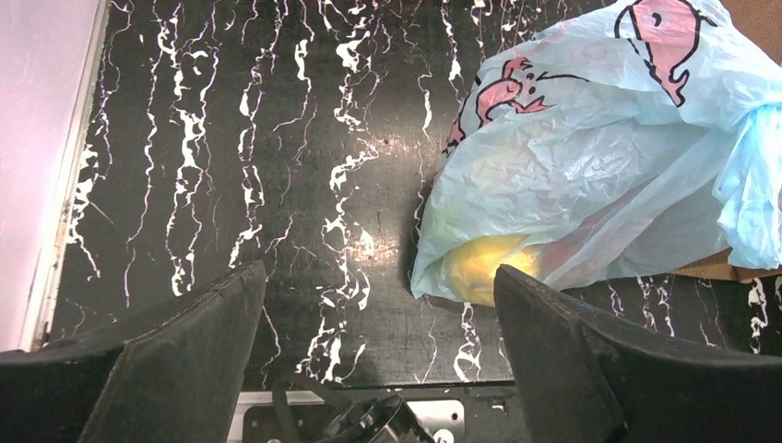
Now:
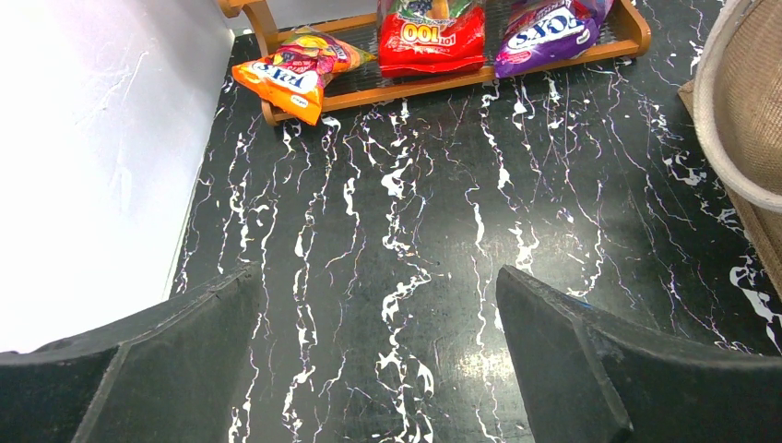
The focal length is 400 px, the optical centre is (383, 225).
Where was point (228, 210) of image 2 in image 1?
[156, 49]
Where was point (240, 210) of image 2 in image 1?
[171, 52]
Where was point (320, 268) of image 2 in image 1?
[268, 130]
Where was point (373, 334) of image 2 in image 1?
[320, 200]
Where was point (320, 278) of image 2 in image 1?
[267, 140]
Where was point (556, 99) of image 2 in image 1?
[513, 1]
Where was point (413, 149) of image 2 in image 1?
[371, 21]
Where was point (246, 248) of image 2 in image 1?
[182, 97]
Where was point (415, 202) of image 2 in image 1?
[369, 78]
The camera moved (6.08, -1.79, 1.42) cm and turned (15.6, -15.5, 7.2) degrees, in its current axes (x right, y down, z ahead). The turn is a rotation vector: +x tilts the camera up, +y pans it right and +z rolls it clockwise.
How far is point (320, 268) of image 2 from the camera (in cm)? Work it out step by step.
Same point in image 1: (268, 130)
Lens distortion: small
Corrected for the turn = (268, 130) rotated by (-15.6, 15.5, -7.2) degrees = (377, 250)
Shift in x = 377 - 320 = 57 px
Pixels from centre = 377 - 383 = -6 px
Depth = (focal length · move right - pixels from centre · move ahead) / shift = (400 · 6.08 - (-6) · 1.42) / 57 = (2432 - (-8.52)) / 57 = 2440.52 / 57 = 42.8 cm
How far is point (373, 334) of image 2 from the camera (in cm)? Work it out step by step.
Same point in image 1: (320, 200)
Lens distortion: small
Corrected for the turn = (320, 200) rotated by (-15.6, 15.5, -7.2) degrees = (433, 312)
Shift in x = 433 - 373 = 60 px
Pixels from centre = 433 - 383 = 50 px
Depth = (focal length · move right - pixels from centre · move ahead) / shift = (400 · 6.08 - 50 · 1.42) / 60 = (2432 - 71) / 60 = 2361 / 60 = 39.4 cm
